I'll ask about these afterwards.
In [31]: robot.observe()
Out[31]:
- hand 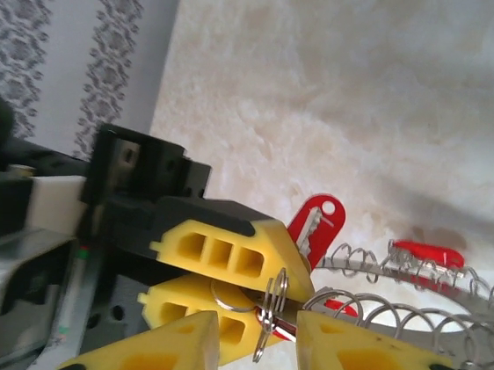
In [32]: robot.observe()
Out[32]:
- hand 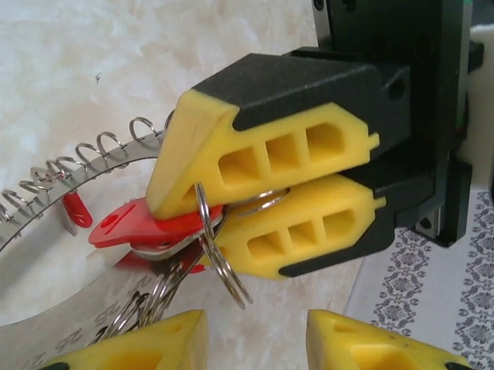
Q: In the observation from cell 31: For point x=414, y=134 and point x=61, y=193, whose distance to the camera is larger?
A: point x=414, y=134
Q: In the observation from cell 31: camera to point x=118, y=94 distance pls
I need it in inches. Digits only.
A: 25.3
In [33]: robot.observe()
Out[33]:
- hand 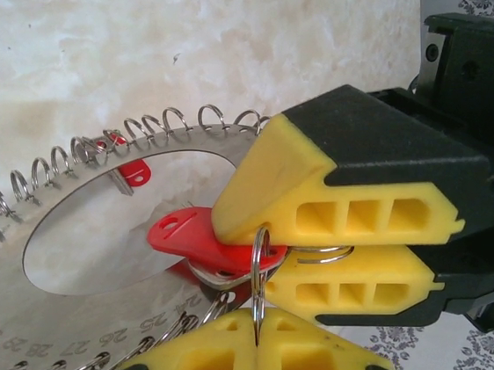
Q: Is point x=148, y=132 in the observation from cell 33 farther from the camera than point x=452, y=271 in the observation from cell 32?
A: no
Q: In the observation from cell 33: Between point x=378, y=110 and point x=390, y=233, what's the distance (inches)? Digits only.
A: 1.4
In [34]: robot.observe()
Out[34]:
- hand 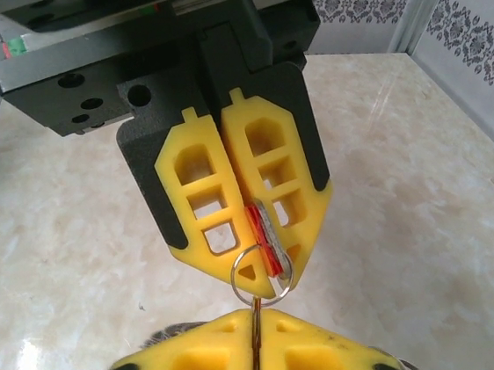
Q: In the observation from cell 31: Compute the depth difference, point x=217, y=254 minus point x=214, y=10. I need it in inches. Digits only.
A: -14.5
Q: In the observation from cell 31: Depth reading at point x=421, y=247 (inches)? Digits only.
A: 10.1
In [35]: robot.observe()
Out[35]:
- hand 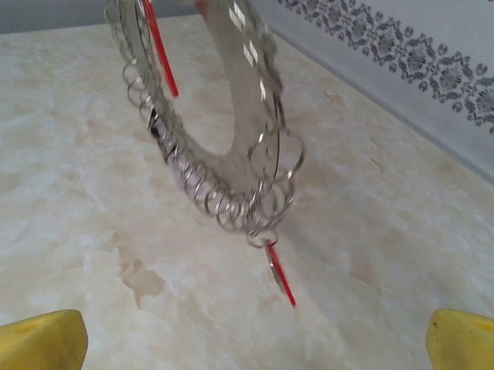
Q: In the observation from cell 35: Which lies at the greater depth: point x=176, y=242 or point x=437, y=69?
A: point x=437, y=69
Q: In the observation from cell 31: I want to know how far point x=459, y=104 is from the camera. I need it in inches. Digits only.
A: 9.8
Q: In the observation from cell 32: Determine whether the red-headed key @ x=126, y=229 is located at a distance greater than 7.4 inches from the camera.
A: no
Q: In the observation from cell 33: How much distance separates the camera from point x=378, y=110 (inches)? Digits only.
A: 3.9
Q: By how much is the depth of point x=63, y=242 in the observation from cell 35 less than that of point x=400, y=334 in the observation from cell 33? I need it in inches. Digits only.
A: 11.7
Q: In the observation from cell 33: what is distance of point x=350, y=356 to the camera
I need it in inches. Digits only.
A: 2.5
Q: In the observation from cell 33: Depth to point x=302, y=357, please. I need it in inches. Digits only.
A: 2.7
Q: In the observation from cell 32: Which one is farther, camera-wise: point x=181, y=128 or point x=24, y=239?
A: point x=24, y=239
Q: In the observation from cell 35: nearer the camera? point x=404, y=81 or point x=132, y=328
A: point x=132, y=328
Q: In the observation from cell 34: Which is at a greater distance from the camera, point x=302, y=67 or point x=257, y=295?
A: point x=302, y=67
